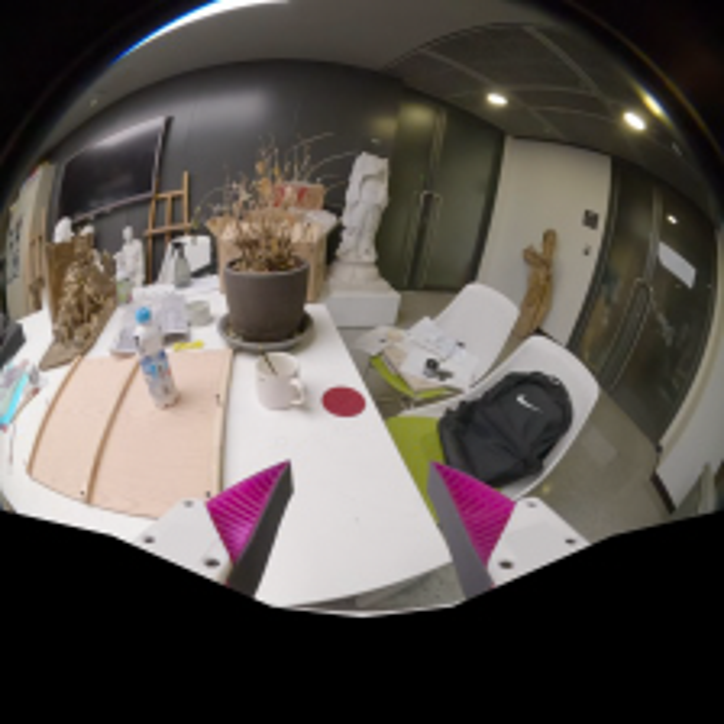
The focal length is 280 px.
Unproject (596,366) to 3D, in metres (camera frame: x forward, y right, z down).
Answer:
(2.600, 2.897, 0.080)

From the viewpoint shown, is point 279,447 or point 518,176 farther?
point 518,176

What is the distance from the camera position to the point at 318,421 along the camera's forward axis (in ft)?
1.725

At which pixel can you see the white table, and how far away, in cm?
(334, 502), 38.8 cm

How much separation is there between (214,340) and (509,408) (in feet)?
2.963

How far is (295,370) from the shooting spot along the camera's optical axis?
1.716ft

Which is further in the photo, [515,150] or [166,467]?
[515,150]

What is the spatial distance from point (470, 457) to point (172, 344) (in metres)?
0.944

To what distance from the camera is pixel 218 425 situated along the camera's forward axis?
0.451 metres

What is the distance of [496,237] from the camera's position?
3500 mm

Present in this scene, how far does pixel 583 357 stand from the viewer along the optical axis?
2.582m

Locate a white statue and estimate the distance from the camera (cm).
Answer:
[363,221], 225.1 cm

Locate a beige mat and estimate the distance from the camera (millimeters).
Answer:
(143,428), 410 millimeters

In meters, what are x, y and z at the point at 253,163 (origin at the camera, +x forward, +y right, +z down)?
(1.960, -1.009, -1.808)

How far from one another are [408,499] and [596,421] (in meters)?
2.669

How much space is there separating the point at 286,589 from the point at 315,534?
0.099 m

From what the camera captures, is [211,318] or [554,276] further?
[554,276]

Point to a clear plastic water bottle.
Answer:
(153, 366)

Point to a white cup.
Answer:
(289, 383)

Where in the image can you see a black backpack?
[505,428]

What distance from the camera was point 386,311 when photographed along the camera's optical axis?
256.8 cm

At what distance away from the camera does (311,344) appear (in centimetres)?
75.6

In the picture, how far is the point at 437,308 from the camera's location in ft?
10.707
